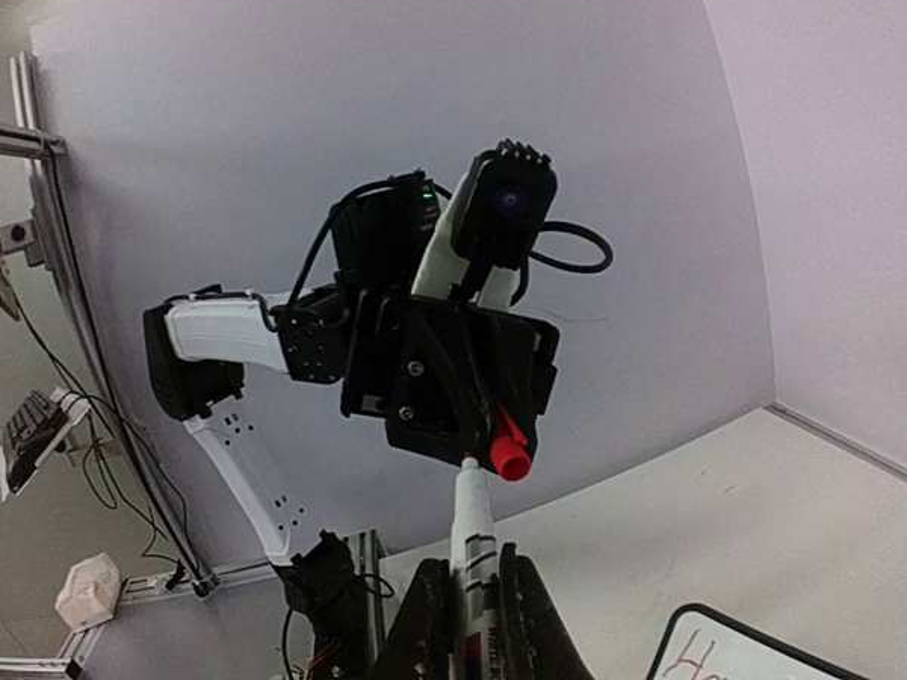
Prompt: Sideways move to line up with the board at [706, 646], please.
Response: 5.9 inches right

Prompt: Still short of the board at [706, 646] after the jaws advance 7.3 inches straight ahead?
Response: no

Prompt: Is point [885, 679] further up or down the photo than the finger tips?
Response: down

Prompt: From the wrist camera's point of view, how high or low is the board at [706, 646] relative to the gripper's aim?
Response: 8.8 inches down

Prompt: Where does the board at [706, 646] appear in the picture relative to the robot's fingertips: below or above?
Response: below

